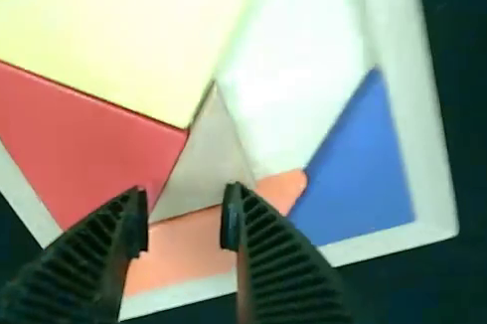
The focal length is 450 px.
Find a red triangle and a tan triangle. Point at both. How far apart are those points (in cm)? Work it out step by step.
Red triangle: pixel (81, 148), depth ~ 13.3 cm
Tan triangle: pixel (211, 161), depth ~ 13.4 cm
Gap across the image ~ 3.9 cm
Depth gap = 13.4 - 13.3 = 0.1 cm
Total distance = sqrt(gap across the image**2 + depth gap**2) = sqrt(3.9**2 + 0.1**2) = 3.9 cm
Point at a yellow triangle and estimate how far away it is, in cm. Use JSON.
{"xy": [127, 22], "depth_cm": 11.4}
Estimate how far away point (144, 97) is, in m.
0.125
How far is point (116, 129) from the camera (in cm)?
12.9
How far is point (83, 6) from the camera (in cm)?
11.2
